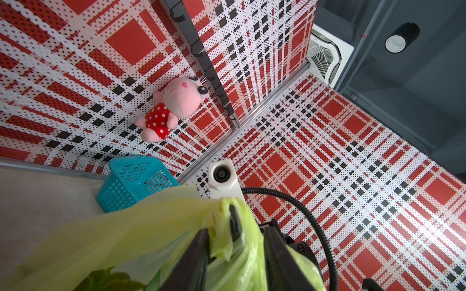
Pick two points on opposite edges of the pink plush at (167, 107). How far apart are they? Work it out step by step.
True size ≈ 20.4 cm
Edge pixels: (142, 130), (200, 80)
Apparent size = √((200 − 142)² + (130 − 80)²) = 77 px
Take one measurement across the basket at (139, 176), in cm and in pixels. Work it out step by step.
True size ≈ 23.7 cm
Edge pixels: (98, 192), (163, 164)
Apparent size = √((163 − 98)² + (192 − 164)²) = 71 px
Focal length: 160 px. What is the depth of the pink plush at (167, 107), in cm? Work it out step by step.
Depth = focal length × true size / apparent size = 160 × 20.4 / 77 = 42.4 cm
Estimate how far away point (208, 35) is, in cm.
43.1
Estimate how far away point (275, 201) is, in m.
0.73
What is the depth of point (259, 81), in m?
0.72
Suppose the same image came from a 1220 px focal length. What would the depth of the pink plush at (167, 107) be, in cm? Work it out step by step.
Depth = focal length × true size / apparent size = 1220 × 20.4 / 77 = 323.2 cm
